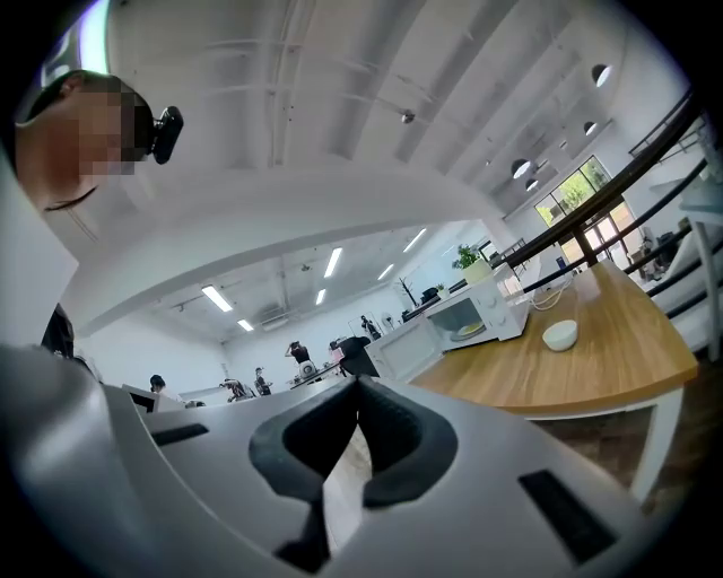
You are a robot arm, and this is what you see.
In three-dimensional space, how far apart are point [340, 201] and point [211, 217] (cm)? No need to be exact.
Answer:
~142 cm.
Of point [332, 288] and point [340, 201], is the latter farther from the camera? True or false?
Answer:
False.
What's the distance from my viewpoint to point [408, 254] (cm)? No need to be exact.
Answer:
~559 cm.
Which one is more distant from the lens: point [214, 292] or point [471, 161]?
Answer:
Point [471, 161].
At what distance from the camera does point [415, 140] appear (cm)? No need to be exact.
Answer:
~254 cm.
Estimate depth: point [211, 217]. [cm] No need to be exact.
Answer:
~126 cm.
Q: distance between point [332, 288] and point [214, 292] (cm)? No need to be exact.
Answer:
~341 cm.
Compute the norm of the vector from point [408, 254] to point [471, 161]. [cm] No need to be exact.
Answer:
~333 cm.
